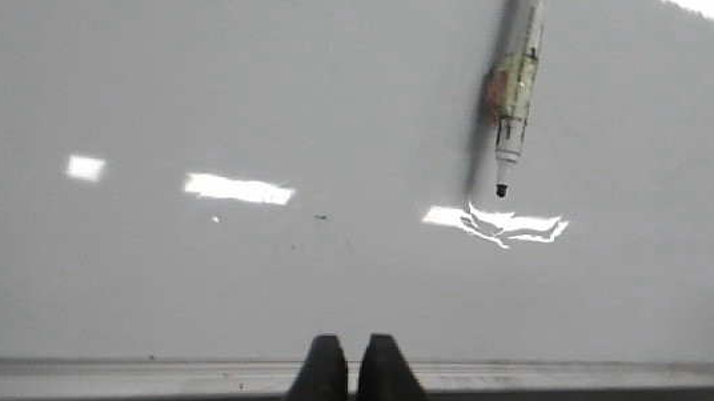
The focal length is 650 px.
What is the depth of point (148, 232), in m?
0.31
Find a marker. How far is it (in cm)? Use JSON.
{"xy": [510, 83], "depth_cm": 37.4}
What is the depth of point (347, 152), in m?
0.35
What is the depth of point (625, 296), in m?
0.45
